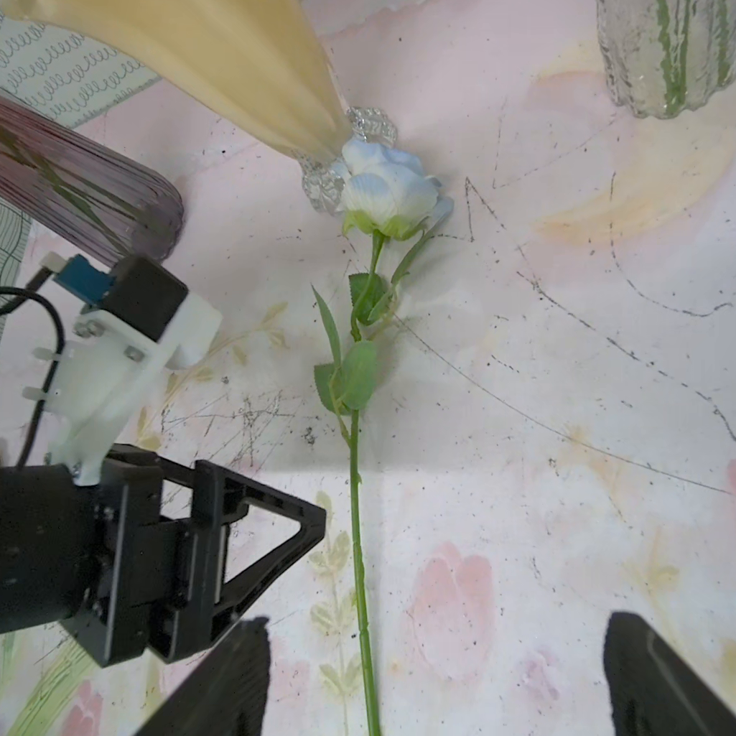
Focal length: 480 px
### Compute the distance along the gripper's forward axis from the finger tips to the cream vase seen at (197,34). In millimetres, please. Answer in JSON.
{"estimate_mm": 237}

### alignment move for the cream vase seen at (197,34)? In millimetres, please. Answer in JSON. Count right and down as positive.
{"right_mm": -127, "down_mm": -121}

